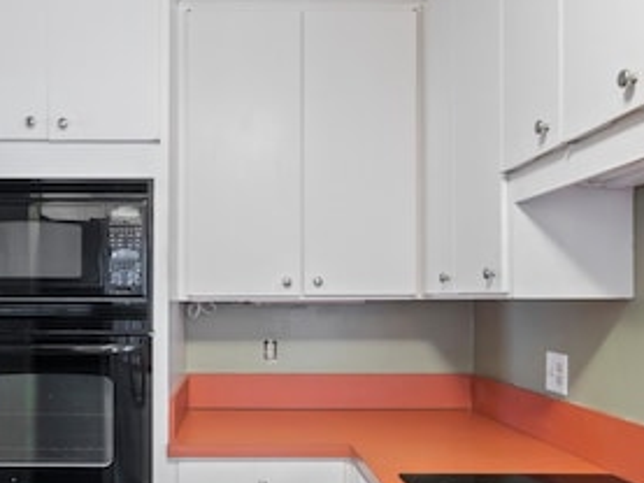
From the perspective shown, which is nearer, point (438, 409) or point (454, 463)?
point (454, 463)

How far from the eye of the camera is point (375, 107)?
262cm

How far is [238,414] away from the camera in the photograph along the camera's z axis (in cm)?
270

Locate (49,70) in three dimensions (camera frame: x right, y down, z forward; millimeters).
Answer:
(-821, -512, 2180)

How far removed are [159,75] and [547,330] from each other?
1392mm

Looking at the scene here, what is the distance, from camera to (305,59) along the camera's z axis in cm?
260

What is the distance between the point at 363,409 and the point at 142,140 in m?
1.32

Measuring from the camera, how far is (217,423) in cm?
251

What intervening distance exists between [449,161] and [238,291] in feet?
2.67

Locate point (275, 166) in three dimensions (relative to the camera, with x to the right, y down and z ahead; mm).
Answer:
(-169, -256, 2567)

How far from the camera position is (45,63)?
218cm

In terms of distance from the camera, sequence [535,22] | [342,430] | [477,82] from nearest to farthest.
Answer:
[535,22] → [477,82] → [342,430]

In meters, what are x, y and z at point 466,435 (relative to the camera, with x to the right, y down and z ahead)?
(0.44, 0.61, 2.35)

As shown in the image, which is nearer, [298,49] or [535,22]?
[535,22]

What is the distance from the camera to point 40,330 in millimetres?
2095

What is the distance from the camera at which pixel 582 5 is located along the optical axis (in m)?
1.46

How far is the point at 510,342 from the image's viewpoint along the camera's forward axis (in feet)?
8.39

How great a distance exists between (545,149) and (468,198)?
0.51m

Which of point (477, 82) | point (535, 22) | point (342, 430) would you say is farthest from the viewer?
point (342, 430)

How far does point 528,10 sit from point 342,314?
1.43 metres

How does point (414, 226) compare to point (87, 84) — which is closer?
point (87, 84)

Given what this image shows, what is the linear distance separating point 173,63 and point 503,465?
5.15ft

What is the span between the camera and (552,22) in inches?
62.4
